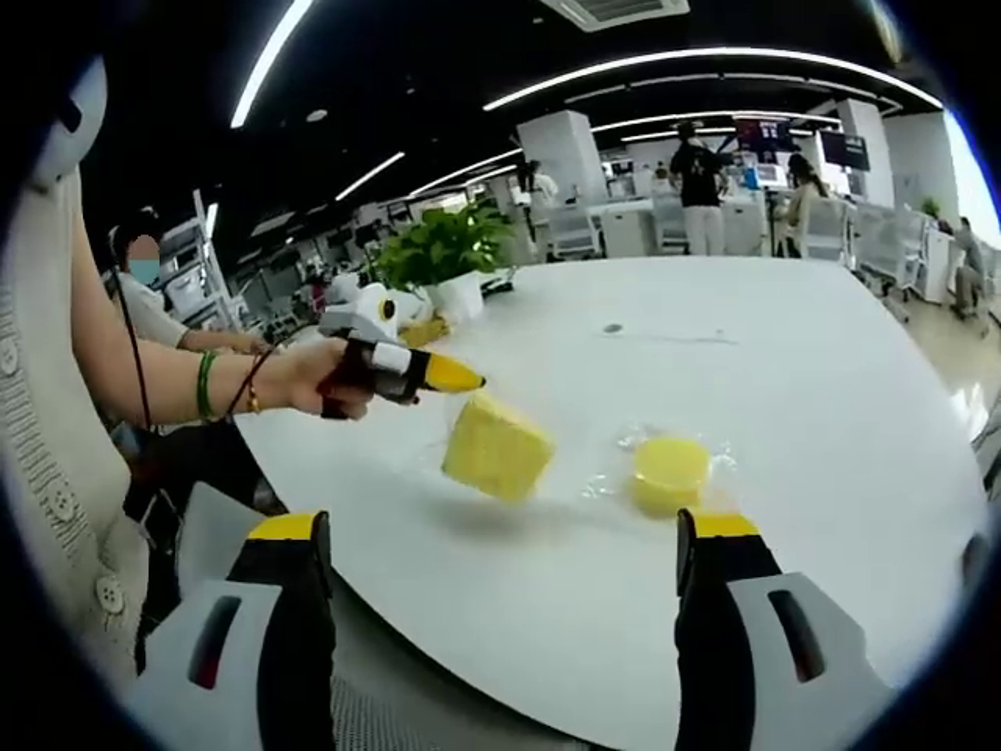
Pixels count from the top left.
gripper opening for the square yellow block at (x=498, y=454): 8 cm
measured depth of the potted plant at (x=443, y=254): 74 cm
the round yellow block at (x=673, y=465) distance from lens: 26 cm
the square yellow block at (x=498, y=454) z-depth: 27 cm
